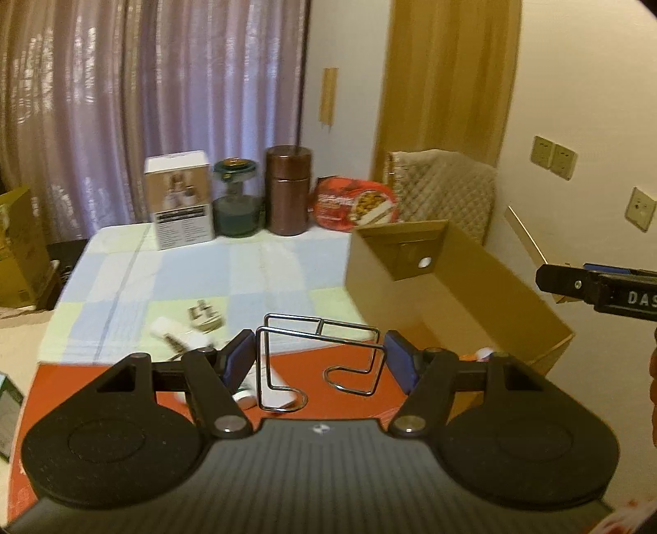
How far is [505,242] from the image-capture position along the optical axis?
38.15 inches

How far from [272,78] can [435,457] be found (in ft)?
5.322

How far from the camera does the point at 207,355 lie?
0.329 ft

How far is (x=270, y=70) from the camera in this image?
4.281 feet

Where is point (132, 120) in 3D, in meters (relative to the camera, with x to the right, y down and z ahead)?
(-0.890, -0.665, 1.135)

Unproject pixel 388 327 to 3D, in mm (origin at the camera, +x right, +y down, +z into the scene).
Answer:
(95, 95, 424)

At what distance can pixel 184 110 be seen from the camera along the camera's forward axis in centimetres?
126.9

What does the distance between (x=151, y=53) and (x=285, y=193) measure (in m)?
1.141

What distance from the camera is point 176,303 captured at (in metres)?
0.505

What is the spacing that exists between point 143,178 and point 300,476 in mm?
1629

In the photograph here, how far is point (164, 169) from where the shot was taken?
544mm

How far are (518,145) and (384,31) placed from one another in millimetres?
585

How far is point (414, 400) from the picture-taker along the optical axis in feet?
0.229

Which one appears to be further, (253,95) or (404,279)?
(253,95)

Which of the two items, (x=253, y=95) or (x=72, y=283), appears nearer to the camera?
(x=72, y=283)

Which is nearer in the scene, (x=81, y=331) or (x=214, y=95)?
(x=81, y=331)

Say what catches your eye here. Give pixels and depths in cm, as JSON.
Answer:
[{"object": "brown canister", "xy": [288, 189], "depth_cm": 67.3}, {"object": "open cardboard box", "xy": [444, 288], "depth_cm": 60.3}, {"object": "checked tablecloth", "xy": [185, 271], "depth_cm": 57.9}, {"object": "white tube", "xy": [177, 335], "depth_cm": 42.5}, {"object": "red snack bag", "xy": [355, 201], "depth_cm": 73.4}, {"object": "white carton", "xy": [181, 197], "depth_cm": 59.0}]

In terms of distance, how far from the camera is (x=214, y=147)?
4.623 feet
